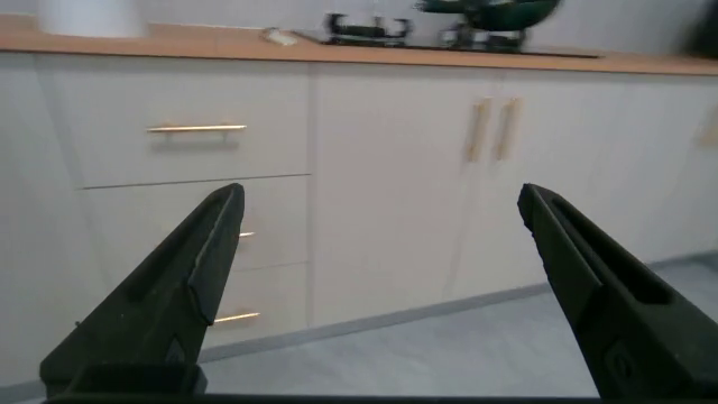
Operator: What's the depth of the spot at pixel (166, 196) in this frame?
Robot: Around 67.4 centimeters.
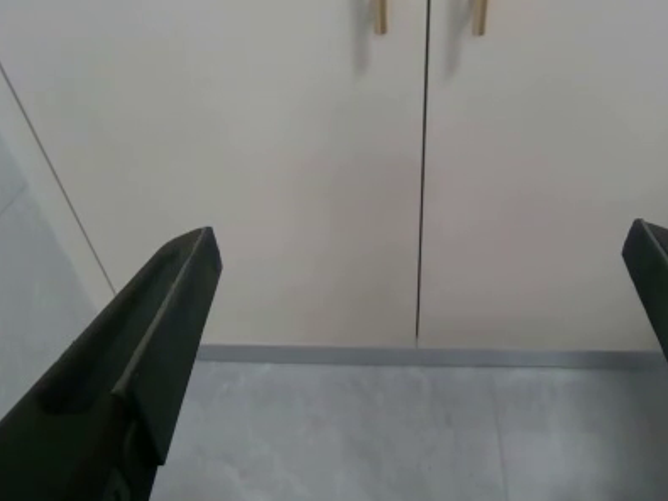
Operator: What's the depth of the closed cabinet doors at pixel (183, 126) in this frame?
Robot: Around 58.5 centimeters.
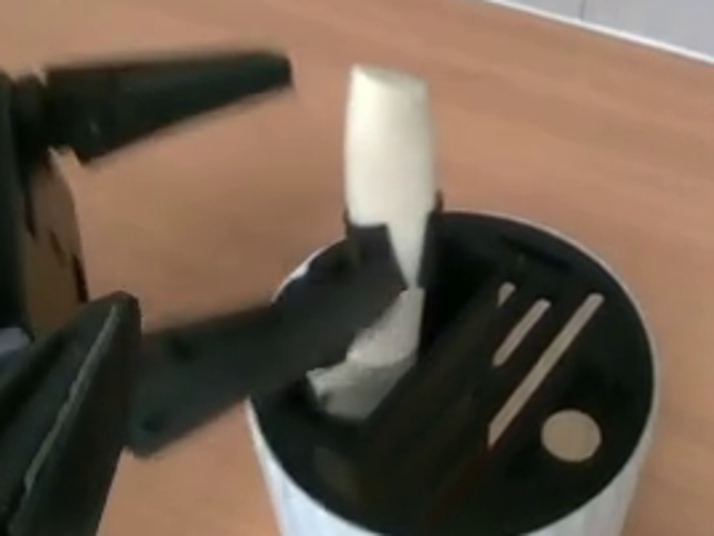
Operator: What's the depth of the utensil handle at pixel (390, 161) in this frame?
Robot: Around 28.2 centimeters.
